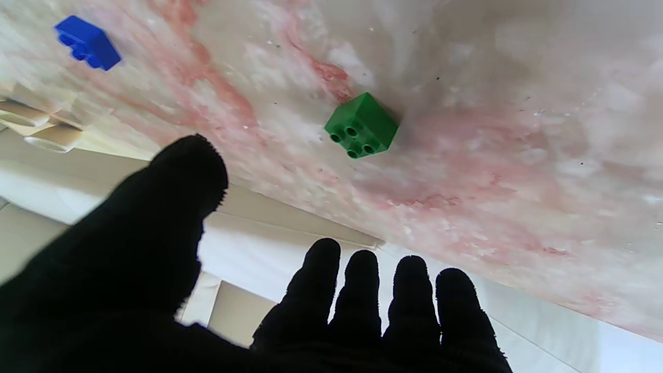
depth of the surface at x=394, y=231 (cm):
35.0
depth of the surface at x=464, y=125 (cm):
17.0
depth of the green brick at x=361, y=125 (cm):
17.9
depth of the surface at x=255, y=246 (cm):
37.4
